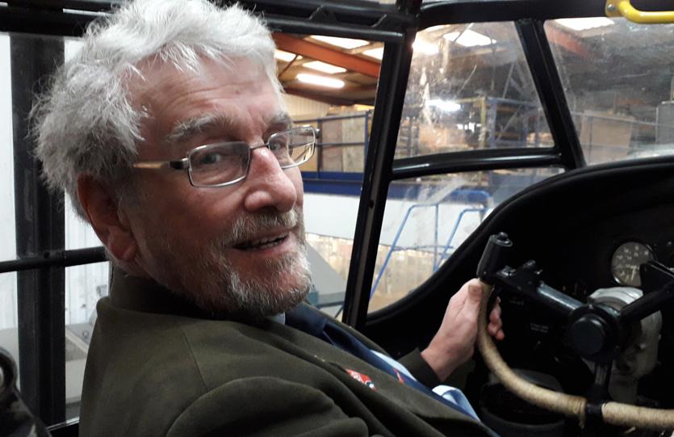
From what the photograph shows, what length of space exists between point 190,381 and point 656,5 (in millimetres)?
1307

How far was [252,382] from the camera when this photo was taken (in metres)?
0.68

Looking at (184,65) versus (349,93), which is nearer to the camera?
(184,65)

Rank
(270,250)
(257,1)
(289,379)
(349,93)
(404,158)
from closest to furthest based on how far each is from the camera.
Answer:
(289,379) → (270,250) → (257,1) → (404,158) → (349,93)

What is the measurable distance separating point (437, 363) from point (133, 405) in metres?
0.95

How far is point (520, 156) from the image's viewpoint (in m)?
1.97

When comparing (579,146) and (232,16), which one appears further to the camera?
(579,146)

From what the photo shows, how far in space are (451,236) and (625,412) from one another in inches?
36.7

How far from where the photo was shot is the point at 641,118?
5.78 feet

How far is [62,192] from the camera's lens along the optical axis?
120 centimetres

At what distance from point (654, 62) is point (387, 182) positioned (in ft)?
2.72

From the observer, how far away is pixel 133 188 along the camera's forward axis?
88cm

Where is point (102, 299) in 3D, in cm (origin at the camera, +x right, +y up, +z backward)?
(-39, -13, -98)

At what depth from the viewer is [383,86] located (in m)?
1.74

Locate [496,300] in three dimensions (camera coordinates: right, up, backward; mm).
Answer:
(433, -224, -1609)

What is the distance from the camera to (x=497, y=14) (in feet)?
5.33

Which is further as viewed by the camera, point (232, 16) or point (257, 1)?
point (257, 1)

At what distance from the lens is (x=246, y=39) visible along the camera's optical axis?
930mm

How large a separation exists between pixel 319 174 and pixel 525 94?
4.95m

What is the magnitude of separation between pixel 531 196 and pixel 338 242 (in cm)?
292

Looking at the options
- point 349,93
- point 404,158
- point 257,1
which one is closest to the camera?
point 257,1

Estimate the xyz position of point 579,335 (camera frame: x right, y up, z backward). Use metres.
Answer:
(0.58, -0.28, -1.42)

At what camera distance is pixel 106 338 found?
0.88 metres
